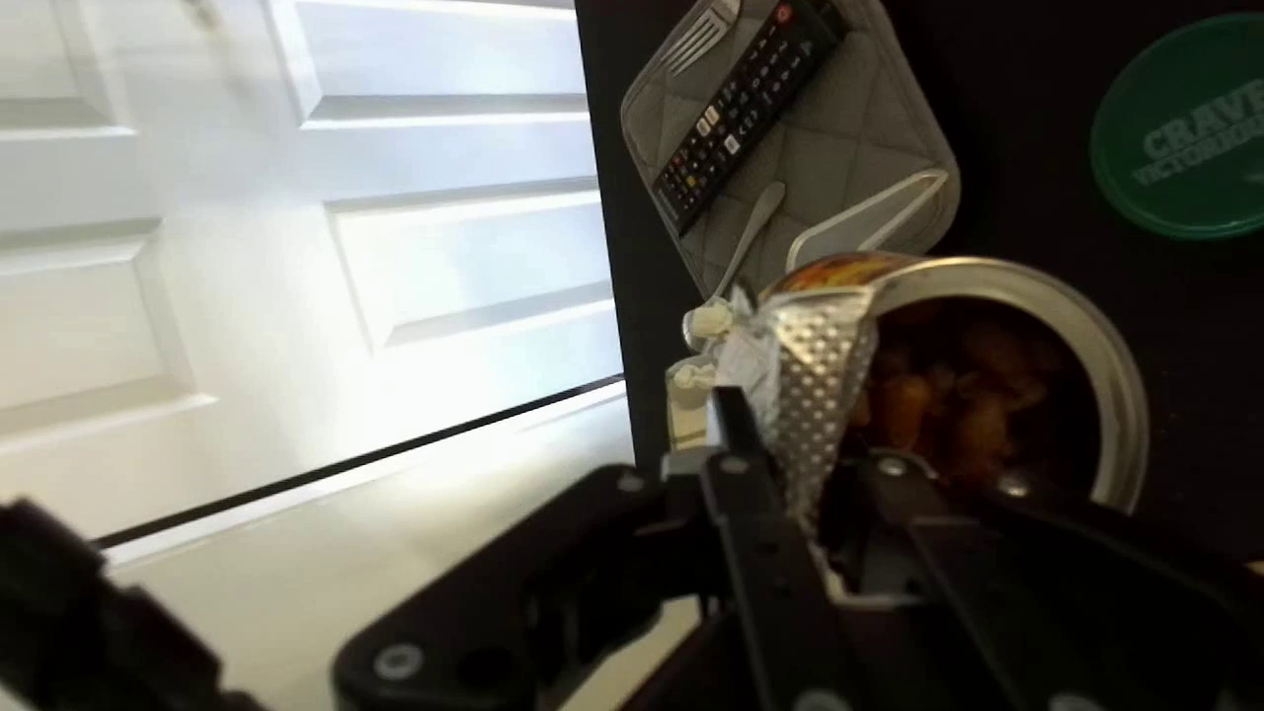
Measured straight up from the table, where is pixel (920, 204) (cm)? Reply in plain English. Relative to the table, the height of pixel (920, 204) is 2.7 cm.
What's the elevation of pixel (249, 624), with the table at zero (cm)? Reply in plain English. Relative to the table, the height of pixel (249, 624) is 31.2 cm.
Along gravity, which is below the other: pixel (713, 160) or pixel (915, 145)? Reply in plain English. The one that's lower is pixel (915, 145).
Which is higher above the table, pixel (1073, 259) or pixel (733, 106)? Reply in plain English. The one that's higher is pixel (733, 106).
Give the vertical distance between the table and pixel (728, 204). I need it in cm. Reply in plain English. Measured up from the table, pixel (728, 204) is at 2.0 cm.
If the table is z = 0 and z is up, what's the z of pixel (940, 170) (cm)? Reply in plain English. Pixel (940, 170) is 1.8 cm above the table.
